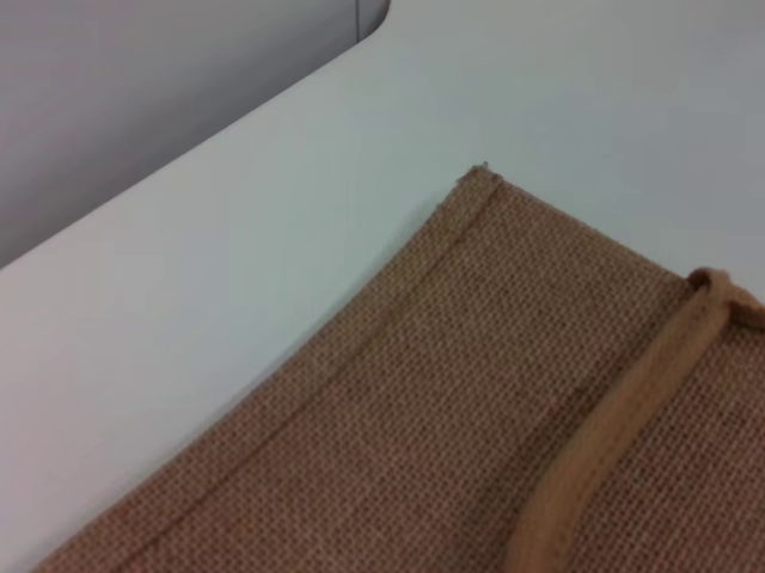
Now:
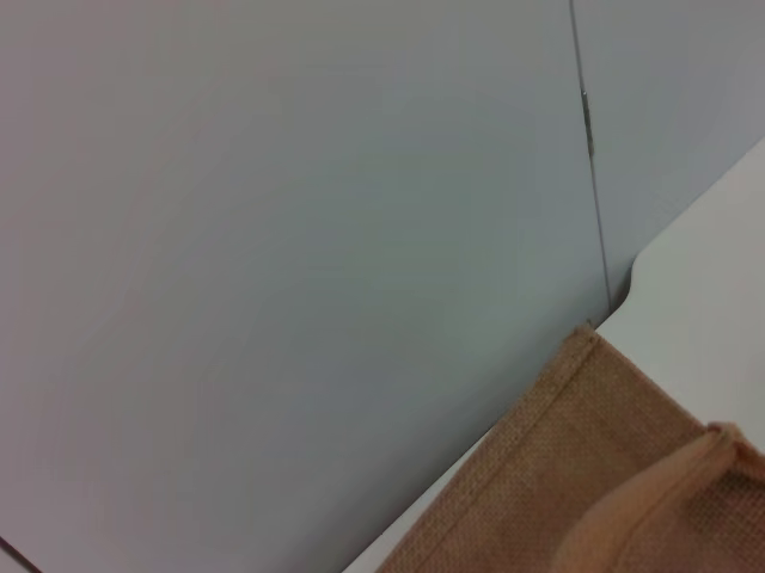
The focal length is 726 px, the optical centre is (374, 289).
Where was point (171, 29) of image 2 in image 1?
out of view
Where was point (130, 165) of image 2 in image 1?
out of view
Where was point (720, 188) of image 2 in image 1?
out of view
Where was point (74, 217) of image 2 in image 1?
out of view
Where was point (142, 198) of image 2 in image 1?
out of view
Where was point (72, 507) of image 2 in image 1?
out of view
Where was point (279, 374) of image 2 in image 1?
out of view
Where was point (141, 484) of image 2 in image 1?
out of view
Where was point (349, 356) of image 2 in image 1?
out of view
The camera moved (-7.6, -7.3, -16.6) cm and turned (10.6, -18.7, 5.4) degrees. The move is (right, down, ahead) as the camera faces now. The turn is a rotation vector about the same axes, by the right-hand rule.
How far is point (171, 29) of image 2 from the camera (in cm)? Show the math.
In image 1: out of view, so can't triangulate
Depth ~ 29.0 cm
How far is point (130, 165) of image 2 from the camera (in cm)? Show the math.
In image 1: out of view, so can't triangulate
Depth ~ 29.9 cm
